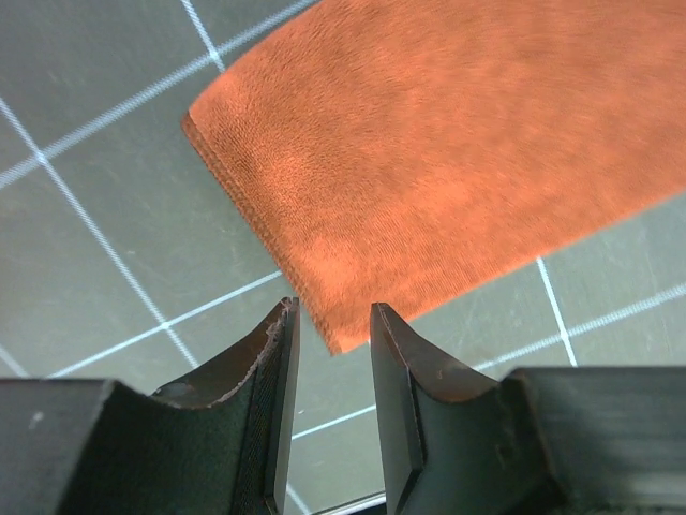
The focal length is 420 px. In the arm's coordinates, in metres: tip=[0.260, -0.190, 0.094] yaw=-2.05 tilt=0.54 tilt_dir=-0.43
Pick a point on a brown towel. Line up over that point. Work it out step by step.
Brown towel: pixel (408, 149)
Spot straight below the gripper: (339, 253)
Offset right in the image: about 0.031 m
Offset up in the image: about 0.050 m
Image right, in the arm's axes = (cos(yaw), sin(yaw)) = (cos(-2.05), sin(-2.05)) = (-0.461, -0.887)
Image up, in the arm's axes = (-sin(yaw), cos(yaw)) = (0.887, -0.461)
Move = offset right * image right + offset up * image up = 0.031 * (-0.461, -0.887) + 0.050 * (0.887, -0.461) = (0.030, -0.051) m
Target = tip + move = (0.260, -0.190) + (0.030, -0.051) = (0.290, -0.241) m
Distance to move = sqrt(0.030^2 + (-0.051)^2) = 0.059 m
Lined up already (within 0.02 m)? 0.059 >= 0.02, so no
